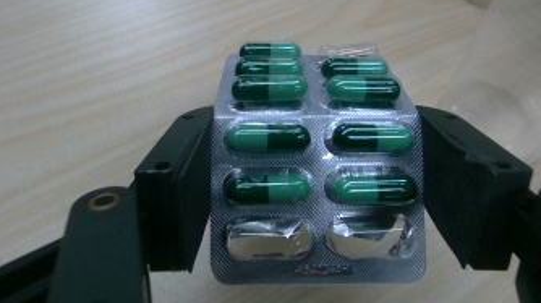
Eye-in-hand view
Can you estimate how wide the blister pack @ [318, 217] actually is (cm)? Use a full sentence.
The true width of the blister pack @ [318, 217] is 5.4 cm.
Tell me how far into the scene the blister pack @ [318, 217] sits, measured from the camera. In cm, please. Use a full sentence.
The blister pack @ [318, 217] has a depth from the camera of 8.6 cm.
